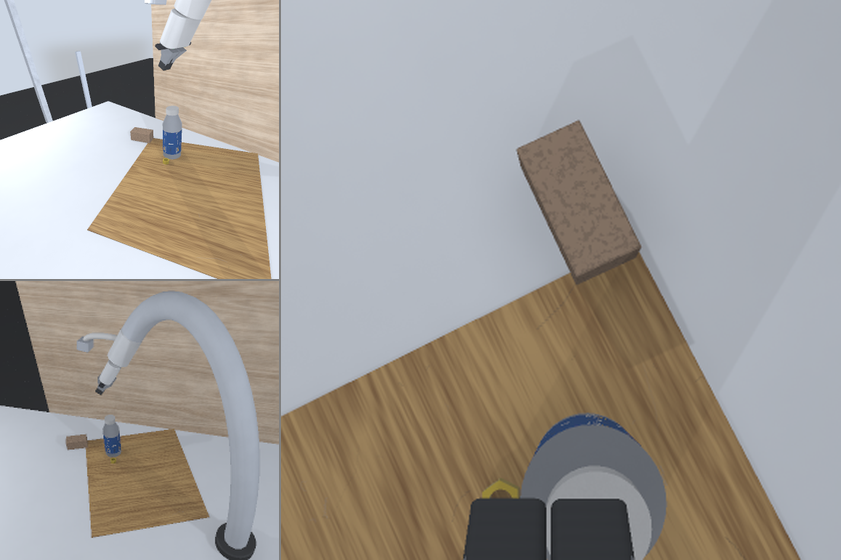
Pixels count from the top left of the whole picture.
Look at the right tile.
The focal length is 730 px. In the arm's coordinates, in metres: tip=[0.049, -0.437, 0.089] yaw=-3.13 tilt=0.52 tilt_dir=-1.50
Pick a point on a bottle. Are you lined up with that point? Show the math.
Bottle: pixel (598, 480)
Going straight down, the gripper lands at: (561, 456)
Gap right in the image ≈ 0.011 m
Gap up in the image ≈ -0.003 m
Image right, in the arm's axes = (cos(yaw), sin(yaw)) = (cos(-3.13), sin(-3.13)) = (-1.000, -0.012)
Image up, in the arm's axes = (-sin(yaw), cos(yaw)) = (0.012, -1.000)
Move = gap right * image right + gap up * image up = 0.011 * (-1.000, -0.012) + (-0.003) * (0.012, -1.000) = (-0.011, 0.003) m
New position = tip + move = (0.049, -0.437) + (-0.011, 0.003) = (0.038, -0.434) m
Length of the move = sqrt((-0.011)^2 + 0.003^2) = 0.011 m
Lined up (within 0.02 m)? 0.011 < 0.02, so yes
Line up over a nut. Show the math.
Nut: pixel (502, 485)
Going straight down, the gripper lands at: (561, 456)
Gap right in the image ≈ -0.028 m
Gap up in the image ≈ -0.024 m
Image right, in the arm's axes = (cos(yaw), sin(yaw)) = (cos(-3.13), sin(-3.13)) = (-1.000, -0.012)
Image up, in the arm's axes = (-sin(yaw), cos(yaw)) = (0.012, -1.000)
Move = gap right * image right + gap up * image up = -0.028 * (-1.000, -0.012) + (-0.024) * (0.012, -1.000) = (0.028, 0.024) m
New position = tip + move = (0.049, -0.437) + (0.028, 0.024) = (0.077, -0.413) m
Length of the move = sqrt(0.028^2 + 0.024^2) = 0.037 m
Lined up before moving (within 0.02 m)? 0.037 >= 0.02, so no
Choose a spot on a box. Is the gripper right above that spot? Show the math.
Box: pixel (579, 202)
Going straight down, the gripper lands at: (561, 456)
Gap right in the image ≈ 0.007 m
Gap up in the image ≈ 0.101 m
Image right, in the arm's axes = (cos(yaw), sin(yaw)) = (cos(-3.13), sin(-3.13)) = (-1.000, -0.012)
Image up, in the arm's axes = (-sin(yaw), cos(yaw)) = (0.012, -1.000)
Move = gap right * image right + gap up * image up = 0.007 * (-1.000, -0.012) + 0.101 * (0.012, -1.000) = (-0.006, -0.101) m
New position = tip + move = (0.049, -0.437) + (-0.006, -0.101) = (0.043, -0.538) m
Length of the move = sqrt((-0.006)^2 + (-0.101)^2) = 0.101 m
Lined up (within 0.02 m)? 0.101 >= 0.02, so no
